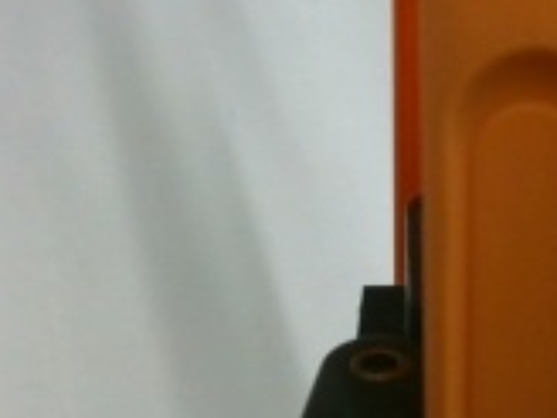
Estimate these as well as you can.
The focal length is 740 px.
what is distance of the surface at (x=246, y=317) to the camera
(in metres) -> 0.243 m
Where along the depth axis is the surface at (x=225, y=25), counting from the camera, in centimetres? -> 33.1 cm
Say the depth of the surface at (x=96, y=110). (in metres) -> 0.268 m
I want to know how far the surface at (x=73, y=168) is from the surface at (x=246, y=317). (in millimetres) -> 72 mm
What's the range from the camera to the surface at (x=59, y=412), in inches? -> 7.9 in
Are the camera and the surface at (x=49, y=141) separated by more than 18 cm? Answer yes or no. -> Yes
